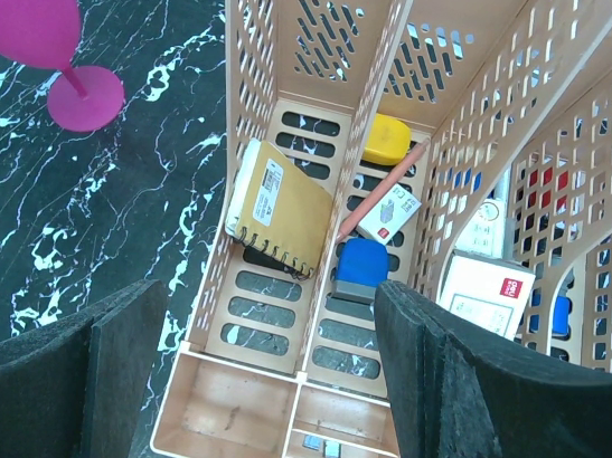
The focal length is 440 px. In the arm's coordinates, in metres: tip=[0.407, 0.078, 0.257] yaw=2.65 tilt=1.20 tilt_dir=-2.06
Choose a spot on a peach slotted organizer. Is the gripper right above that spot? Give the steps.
Peach slotted organizer: pixel (510, 64)
Going straight down, the gripper lands at: (269, 347)
Error right in the picture ~ 0.149 m
Error up in the picture ~ 0.157 m
Picture right, in the arm's axes = (cos(yaw), sin(yaw)) = (cos(2.65), sin(2.65)) = (-0.882, 0.472)
Picture up, in the arm's axes = (-sin(yaw), cos(yaw)) = (-0.472, -0.882)
Move = error right * picture right + error up * picture up = 0.149 * (-0.882, 0.472) + 0.157 * (-0.472, -0.882) = (-0.206, -0.068) m
Goal = tip + move = (0.407, 0.078) + (-0.206, -0.068) = (0.201, 0.010) m
Length of the move = sqrt((-0.206)**2 + (-0.068)**2) = 0.217 m
Lined up (within 0.02 m)? 0.217 >= 0.02, so no
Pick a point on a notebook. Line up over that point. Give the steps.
Notebook: pixel (280, 207)
Going straight down, the gripper lands at: (269, 347)
Error right in the picture ~ 0.007 m
Error up in the picture ~ 0.101 m
Picture right, in the arm's axes = (cos(yaw), sin(yaw)) = (cos(2.65), sin(2.65)) = (-0.882, 0.472)
Picture up, in the arm's axes = (-sin(yaw), cos(yaw)) = (-0.472, -0.882)
Move = error right * picture right + error up * picture up = 0.007 * (-0.882, 0.472) + 0.101 * (-0.472, -0.882) = (-0.054, -0.086) m
Goal = tip + move = (0.407, 0.078) + (-0.054, -0.086) = (0.353, -0.008) m
Length of the move = sqrt((-0.054)**2 + (-0.086)**2) = 0.102 m
Lined up to begin with (within 0.02 m)? 0.102 >= 0.02, so no
